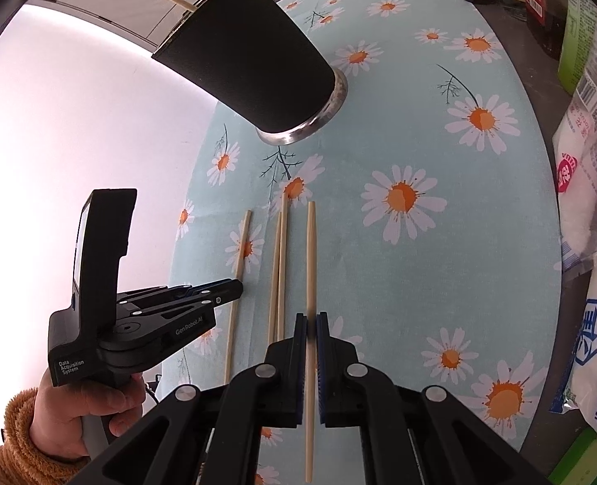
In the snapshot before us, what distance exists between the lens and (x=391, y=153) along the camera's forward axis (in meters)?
0.183

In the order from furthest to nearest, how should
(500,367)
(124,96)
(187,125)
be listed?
(187,125)
(124,96)
(500,367)

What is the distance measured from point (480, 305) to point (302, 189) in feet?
0.561

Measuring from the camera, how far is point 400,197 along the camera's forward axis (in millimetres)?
172

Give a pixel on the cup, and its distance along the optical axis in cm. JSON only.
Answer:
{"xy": [253, 62], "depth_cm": 16.1}

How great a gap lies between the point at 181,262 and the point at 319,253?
8.37 inches

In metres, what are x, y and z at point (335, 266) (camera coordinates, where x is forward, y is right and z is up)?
(0.191, 0.028, -0.018)

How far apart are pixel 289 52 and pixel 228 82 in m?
0.055

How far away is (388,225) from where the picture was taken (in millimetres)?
174

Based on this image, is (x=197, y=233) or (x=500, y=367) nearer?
(x=500, y=367)

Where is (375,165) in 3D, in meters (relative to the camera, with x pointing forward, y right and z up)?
(0.189, 0.060, 0.061)

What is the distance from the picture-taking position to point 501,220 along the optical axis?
0.127 m

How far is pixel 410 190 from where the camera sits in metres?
0.169

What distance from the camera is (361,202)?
0.623 feet

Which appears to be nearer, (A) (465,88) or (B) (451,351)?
(B) (451,351)

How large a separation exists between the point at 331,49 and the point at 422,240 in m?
0.267

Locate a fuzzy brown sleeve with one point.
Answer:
(17, 452)

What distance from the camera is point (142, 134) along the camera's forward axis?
1155 mm

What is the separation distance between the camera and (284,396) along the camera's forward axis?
0.067 meters
